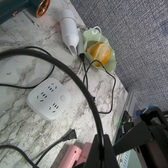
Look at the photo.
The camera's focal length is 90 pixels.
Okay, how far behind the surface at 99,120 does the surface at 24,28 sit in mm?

approximately 264 millimetres

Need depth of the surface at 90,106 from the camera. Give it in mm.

approximately 70 millimetres

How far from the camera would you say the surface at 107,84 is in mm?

approximately 506 millimetres

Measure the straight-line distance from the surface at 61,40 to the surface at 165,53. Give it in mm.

approximately 532 millimetres

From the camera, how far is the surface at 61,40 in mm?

approximately 405 millimetres

